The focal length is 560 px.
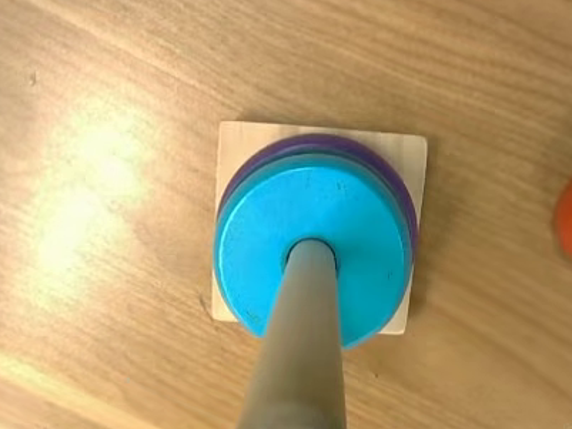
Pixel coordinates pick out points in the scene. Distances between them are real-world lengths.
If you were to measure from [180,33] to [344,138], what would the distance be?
0.278 feet

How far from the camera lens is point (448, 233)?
0.244 metres

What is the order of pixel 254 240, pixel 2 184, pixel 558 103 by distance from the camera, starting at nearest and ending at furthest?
pixel 254 240
pixel 558 103
pixel 2 184

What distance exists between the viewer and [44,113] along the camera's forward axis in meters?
0.249

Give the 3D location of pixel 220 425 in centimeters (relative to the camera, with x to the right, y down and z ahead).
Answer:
(-3.2, 10.4, 26.6)

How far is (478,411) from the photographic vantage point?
0.839 feet

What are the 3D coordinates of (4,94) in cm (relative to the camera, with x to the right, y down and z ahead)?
(-12.2, -5.2, 24.9)

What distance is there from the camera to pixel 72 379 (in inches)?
10.53

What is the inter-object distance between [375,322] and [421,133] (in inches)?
3.63

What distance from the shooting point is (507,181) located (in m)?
0.239

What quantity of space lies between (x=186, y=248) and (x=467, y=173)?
0.423ft

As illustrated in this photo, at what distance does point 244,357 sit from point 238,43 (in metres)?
0.140

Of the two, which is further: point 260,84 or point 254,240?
point 260,84

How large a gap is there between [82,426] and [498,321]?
209 mm

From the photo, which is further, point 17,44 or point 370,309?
point 17,44

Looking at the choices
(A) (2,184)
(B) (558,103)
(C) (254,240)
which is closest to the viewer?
(C) (254,240)

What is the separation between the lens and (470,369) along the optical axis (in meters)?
0.253

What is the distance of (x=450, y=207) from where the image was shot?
242 mm

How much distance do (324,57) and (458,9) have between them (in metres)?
0.057

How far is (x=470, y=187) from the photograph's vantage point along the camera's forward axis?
9.47 inches

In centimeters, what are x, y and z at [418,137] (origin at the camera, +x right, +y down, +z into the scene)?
(5.3, -3.0, 22.1)

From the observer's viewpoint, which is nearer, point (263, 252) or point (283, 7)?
point (263, 252)

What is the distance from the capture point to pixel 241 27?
0.238m
